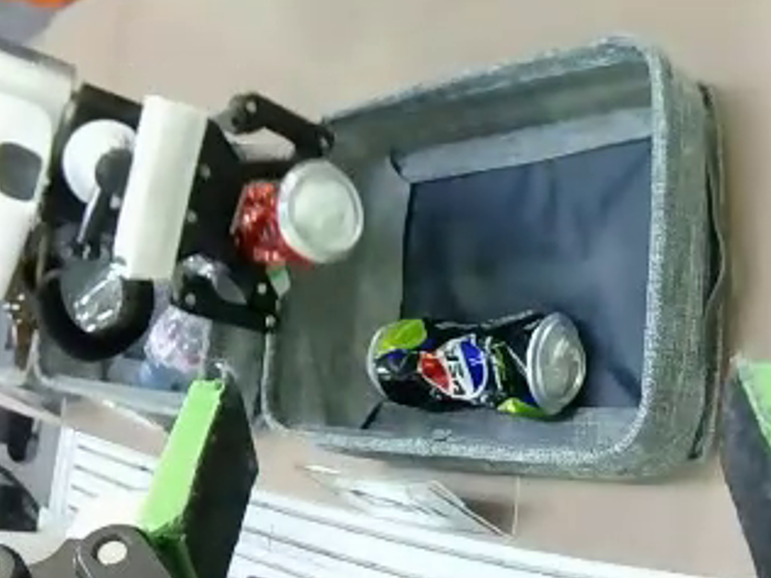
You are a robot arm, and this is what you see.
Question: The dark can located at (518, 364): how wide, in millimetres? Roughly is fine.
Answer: 49

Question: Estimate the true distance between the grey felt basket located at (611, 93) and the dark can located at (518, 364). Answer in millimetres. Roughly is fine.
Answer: 166

